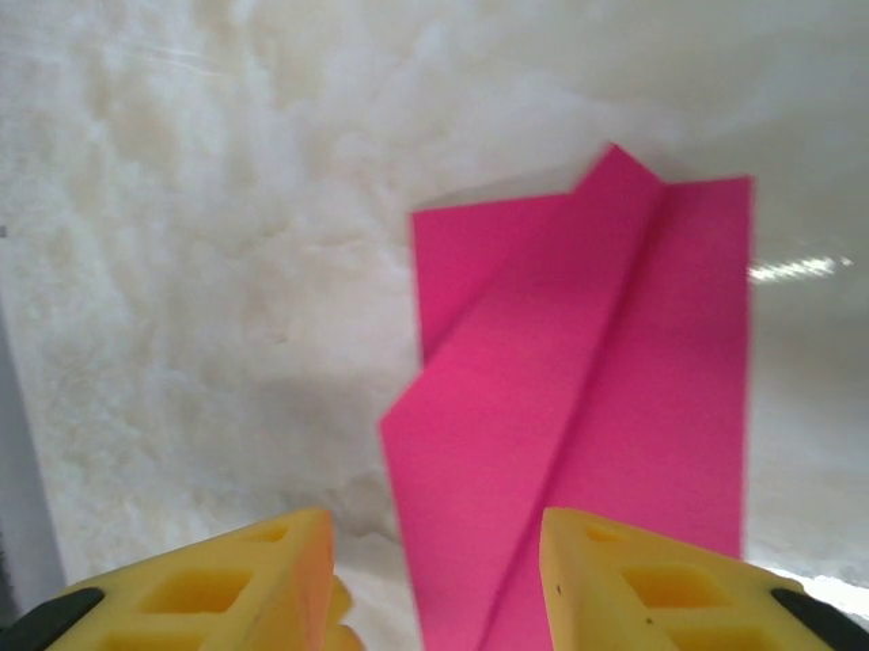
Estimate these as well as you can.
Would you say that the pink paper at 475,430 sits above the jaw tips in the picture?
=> yes
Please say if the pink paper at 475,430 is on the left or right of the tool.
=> right
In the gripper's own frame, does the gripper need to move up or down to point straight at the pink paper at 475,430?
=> down
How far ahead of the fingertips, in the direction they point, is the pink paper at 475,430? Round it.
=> approximately 3in
